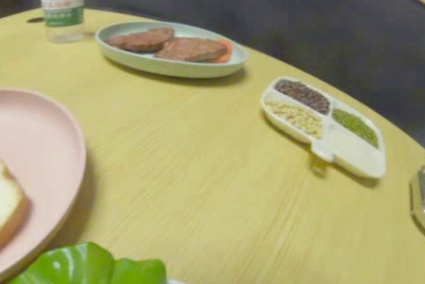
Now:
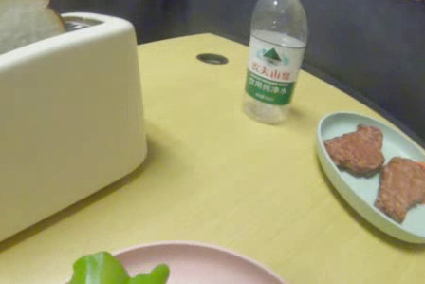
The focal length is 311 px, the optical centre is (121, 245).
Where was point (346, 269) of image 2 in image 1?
[121, 103]
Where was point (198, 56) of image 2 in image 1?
[28, 20]
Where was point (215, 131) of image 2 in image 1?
[21, 55]
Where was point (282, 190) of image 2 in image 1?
[65, 73]
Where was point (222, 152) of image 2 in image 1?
[21, 64]
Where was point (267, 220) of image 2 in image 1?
[48, 89]
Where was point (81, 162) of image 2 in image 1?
out of view
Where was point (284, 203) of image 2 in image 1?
[64, 79]
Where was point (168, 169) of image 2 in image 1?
out of view
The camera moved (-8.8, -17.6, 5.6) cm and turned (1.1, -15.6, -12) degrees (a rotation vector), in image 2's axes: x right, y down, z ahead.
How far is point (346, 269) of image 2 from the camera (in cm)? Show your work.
In image 1: (121, 103)
Lens distortion: too large to triangulate
Depth by eye ~ 22.5 cm
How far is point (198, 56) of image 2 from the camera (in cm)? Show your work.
In image 1: (28, 20)
Lens distortion: too large to triangulate
Depth by eye ~ 45.6 cm
